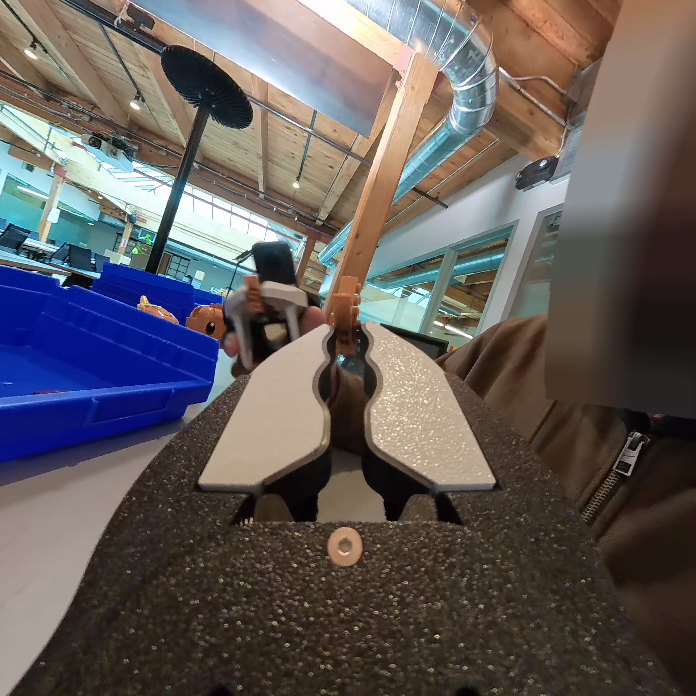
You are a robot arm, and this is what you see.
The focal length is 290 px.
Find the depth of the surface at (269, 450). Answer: Roughly 7.1 cm.
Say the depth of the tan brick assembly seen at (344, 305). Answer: Somewhere near 12.6 cm.
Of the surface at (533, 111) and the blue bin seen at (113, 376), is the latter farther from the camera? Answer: No.
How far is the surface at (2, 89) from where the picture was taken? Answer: The depth is 435.2 cm.
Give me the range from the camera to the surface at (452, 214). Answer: 344.9 cm from the camera.
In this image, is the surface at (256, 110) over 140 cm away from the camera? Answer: Yes.
